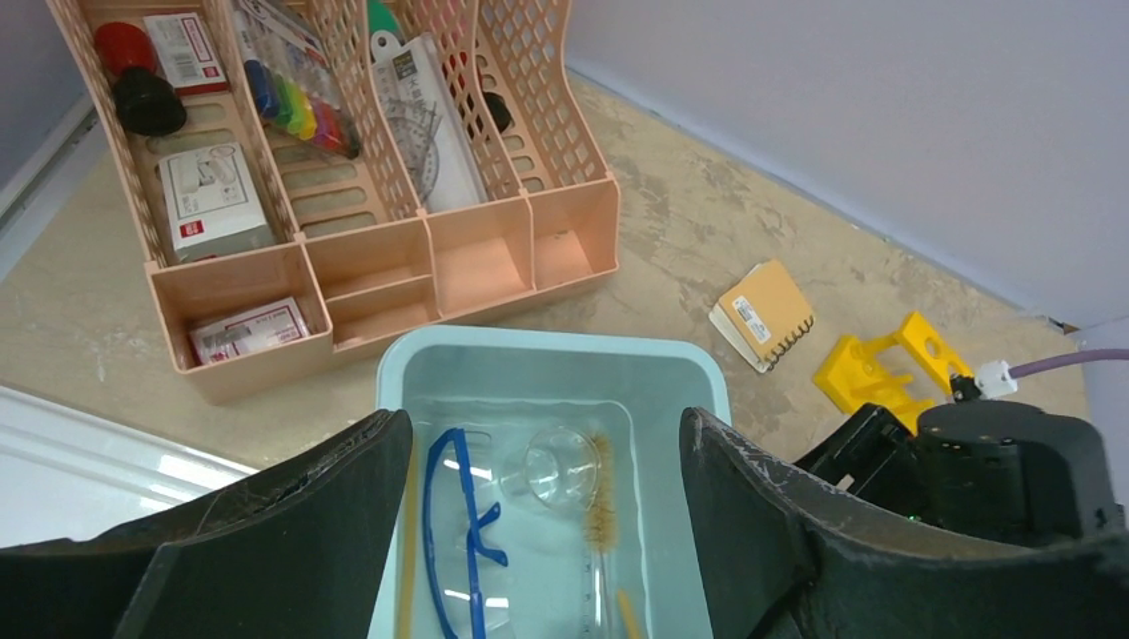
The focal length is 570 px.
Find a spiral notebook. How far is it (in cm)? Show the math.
Location: (762, 318)
Opposite edges: (738, 284), (793, 343)
Size in pixels = √((793 − 738)² + (343 − 284)²) = 81 px
Actual size ≈ 8.3 cm
Distance = focal length × actual size ÷ size in pixels = 570 × 8.3 ÷ 81 = 58.4 cm
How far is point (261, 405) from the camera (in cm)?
39.7
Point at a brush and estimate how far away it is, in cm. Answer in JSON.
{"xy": [601, 533], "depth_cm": 41.5}
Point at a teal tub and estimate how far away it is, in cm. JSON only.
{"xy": [507, 382], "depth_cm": 38.5}
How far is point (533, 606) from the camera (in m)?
0.41
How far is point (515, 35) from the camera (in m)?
0.52
